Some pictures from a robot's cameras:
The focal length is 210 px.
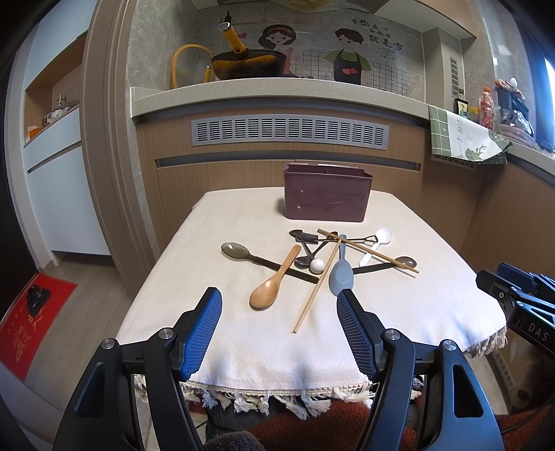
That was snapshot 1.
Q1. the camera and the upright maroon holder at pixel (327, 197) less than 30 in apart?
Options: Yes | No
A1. Yes

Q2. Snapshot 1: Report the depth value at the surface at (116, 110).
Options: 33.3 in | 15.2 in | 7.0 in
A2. 15.2 in

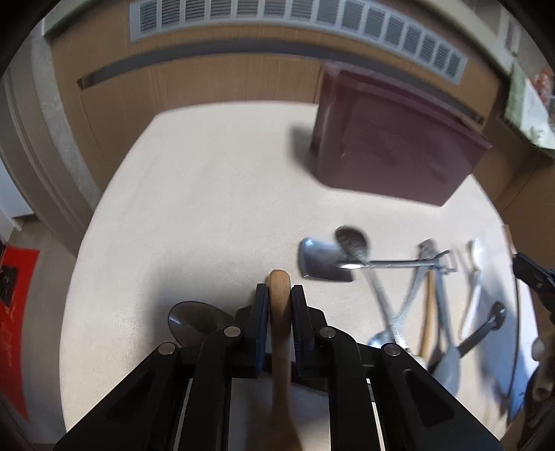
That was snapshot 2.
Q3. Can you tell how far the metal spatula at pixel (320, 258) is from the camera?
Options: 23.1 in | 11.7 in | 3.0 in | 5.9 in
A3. 5.9 in

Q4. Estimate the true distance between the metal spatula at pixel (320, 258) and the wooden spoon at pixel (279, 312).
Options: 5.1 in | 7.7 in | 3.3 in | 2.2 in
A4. 2.2 in

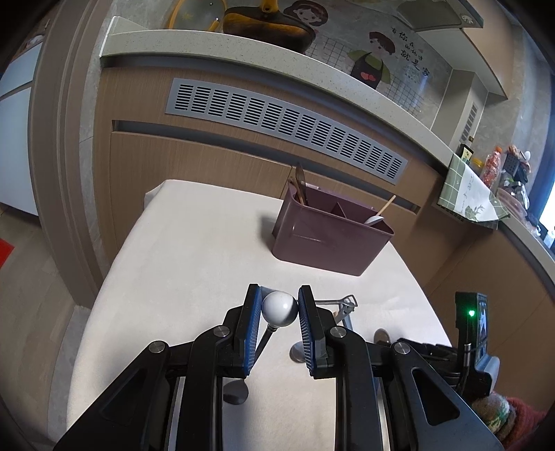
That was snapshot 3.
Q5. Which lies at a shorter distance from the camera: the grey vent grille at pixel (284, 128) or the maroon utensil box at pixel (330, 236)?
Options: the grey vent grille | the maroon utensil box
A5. the maroon utensil box

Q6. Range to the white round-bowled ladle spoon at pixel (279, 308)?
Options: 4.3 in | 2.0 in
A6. 4.3 in

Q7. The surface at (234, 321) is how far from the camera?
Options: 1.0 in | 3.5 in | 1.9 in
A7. 3.5 in

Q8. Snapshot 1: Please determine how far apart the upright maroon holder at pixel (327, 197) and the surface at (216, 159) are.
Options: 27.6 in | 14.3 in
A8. 14.3 in

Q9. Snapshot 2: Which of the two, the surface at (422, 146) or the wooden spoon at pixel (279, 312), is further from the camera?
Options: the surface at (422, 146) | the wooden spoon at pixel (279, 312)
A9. the surface at (422, 146)

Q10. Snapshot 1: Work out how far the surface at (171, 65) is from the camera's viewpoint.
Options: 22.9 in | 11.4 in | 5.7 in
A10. 22.9 in

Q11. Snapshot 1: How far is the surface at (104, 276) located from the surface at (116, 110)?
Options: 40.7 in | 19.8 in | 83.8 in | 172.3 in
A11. 40.7 in

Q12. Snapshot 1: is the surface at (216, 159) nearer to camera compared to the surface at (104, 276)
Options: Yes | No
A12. Yes

